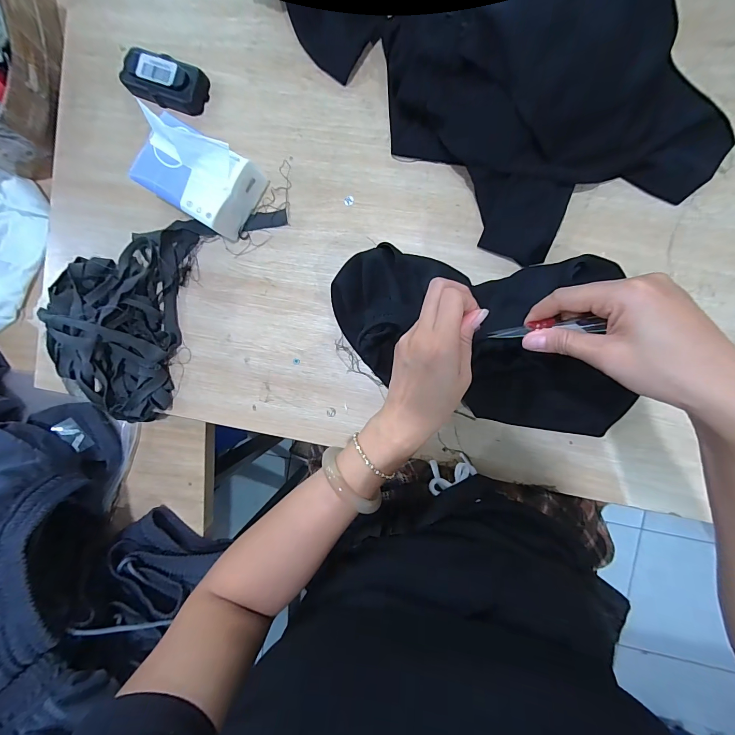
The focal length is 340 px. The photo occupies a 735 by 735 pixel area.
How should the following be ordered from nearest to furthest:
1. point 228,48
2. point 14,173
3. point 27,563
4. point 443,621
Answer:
1. point 443,621
2. point 27,563
3. point 228,48
4. point 14,173

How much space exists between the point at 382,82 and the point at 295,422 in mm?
419

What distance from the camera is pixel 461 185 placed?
0.392 meters

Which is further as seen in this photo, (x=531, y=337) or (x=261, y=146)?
(x=261, y=146)

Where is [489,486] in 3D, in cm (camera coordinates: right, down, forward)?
(13.1, 12.8, 36.8)

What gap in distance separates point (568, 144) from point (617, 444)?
315 millimetres

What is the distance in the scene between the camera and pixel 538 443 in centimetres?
39.8

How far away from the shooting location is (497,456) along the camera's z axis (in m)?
0.402

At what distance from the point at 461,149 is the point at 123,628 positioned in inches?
27.00

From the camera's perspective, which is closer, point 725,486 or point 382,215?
point 725,486

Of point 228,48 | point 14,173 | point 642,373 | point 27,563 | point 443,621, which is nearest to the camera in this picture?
point 642,373

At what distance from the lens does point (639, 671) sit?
1085 millimetres

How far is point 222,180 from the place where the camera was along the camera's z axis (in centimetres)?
37.2

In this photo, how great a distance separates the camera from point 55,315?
0.396 meters

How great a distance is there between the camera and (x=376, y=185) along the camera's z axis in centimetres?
40.4

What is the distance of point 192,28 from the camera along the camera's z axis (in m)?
0.426

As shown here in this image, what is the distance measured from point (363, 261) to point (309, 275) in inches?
3.55

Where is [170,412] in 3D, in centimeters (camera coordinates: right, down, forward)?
(-26.2, 5.9, 45.2)

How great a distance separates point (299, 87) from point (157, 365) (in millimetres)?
384

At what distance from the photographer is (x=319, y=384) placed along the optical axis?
428 millimetres

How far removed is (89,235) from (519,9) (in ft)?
1.811

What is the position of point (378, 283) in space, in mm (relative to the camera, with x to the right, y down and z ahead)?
(12, -91, 368)

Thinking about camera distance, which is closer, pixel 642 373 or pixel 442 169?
pixel 642 373
